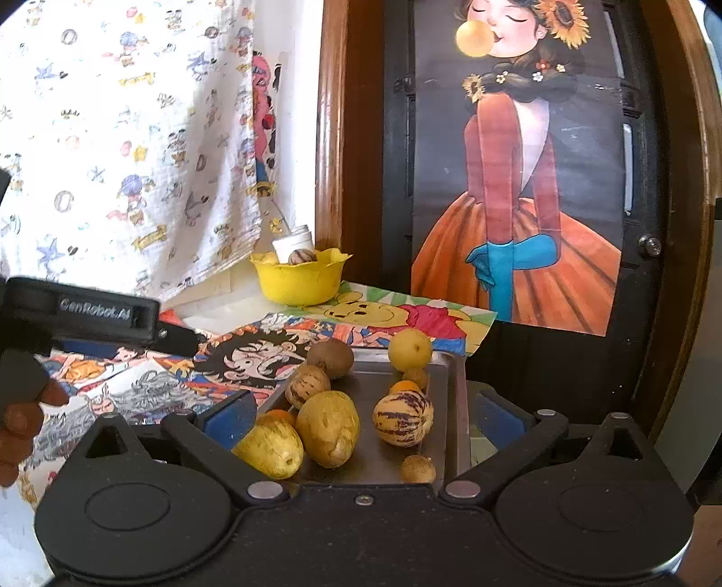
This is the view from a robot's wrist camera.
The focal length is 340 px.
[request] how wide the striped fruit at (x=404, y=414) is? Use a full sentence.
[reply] The span of the striped fruit at (x=404, y=414) from edge to edge is 5.2 centimetres.
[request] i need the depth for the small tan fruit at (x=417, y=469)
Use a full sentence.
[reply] The small tan fruit at (x=417, y=469) has a depth from the camera of 22.5 centimetres.
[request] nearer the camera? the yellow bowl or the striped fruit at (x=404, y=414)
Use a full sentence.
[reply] In this photo, of the yellow bowl and the striped fruit at (x=404, y=414), the one closer to the camera is the striped fruit.
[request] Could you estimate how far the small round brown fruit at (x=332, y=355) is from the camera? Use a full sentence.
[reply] The camera is separated from the small round brown fruit at (x=332, y=355) by 38.8 centimetres.
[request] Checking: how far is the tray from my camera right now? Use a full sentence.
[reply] The camera sees the tray at a depth of 26.4 centimetres.
